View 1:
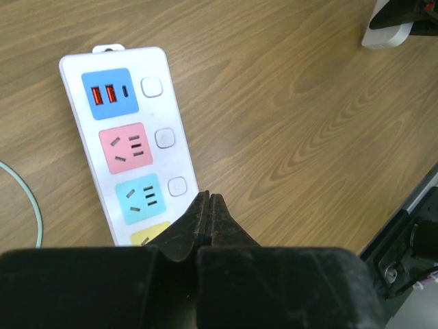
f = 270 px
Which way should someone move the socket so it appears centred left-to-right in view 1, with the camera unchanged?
right
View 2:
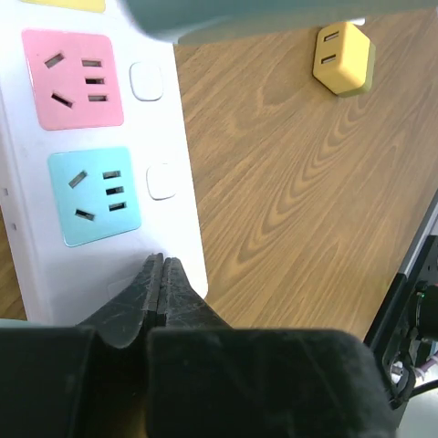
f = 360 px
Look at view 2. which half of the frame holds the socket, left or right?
left
